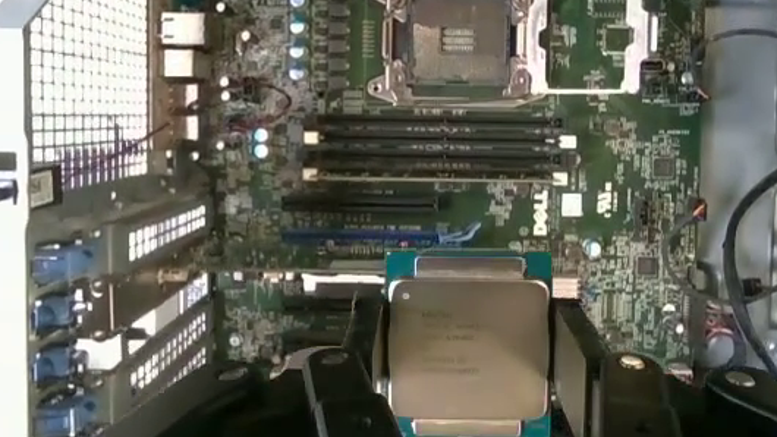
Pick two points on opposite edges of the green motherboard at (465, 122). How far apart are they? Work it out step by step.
Real size: about 28.7 cm
Endpoints: (205, 121), (698, 123)
Size in pixels = sqrt((698 - 205)^2 + (123 - 121)^2) = 493 px
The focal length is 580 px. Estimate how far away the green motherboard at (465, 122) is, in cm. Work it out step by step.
Distance = focal length * real size / size in pixels = 580 * 28.7 / 493 = 33.8 cm
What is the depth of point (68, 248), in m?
0.223
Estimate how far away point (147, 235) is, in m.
0.264
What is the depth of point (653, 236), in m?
0.341
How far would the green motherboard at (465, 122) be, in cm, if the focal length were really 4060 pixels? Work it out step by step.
Distance = focal length * real size / size in pixels = 4060 * 28.7 / 493 = 236.4 cm
